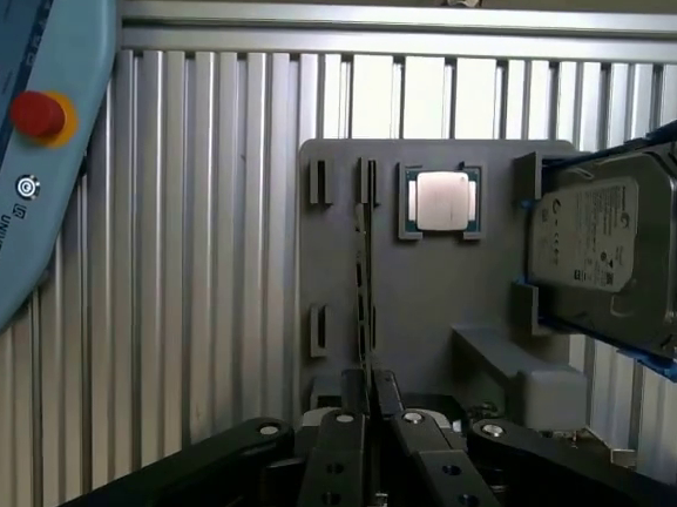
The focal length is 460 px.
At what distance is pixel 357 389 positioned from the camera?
0.135 m

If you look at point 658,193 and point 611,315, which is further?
point 611,315

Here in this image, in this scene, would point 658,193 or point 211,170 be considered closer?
point 658,193

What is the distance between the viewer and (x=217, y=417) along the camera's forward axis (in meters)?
0.364

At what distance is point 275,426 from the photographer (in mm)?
105

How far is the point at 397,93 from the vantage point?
14.09 inches

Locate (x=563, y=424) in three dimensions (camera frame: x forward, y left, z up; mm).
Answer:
(219, -107, -81)

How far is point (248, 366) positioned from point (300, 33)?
0.855 feet

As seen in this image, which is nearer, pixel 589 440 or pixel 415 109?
pixel 589 440

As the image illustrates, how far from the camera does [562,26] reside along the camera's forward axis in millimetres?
350

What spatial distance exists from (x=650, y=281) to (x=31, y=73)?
39.0 centimetres

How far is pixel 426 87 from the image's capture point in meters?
0.354

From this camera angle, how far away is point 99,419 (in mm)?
361

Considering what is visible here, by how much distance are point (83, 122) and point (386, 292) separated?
24.5cm

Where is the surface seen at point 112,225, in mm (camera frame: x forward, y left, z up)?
(356, 177, 21)

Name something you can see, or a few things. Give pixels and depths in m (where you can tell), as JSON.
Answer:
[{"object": "grey fixture plate", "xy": [426, 320], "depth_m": 0.356}, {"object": "ram", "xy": [365, 274]}]

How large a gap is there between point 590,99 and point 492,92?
0.078 m

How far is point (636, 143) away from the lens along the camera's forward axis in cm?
23.2
